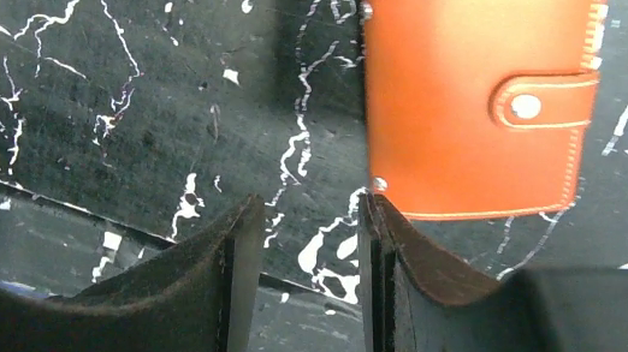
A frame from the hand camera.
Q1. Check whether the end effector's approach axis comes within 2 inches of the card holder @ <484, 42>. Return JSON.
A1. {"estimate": false}

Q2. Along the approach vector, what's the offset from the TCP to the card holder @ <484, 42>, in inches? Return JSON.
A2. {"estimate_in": 1.9}

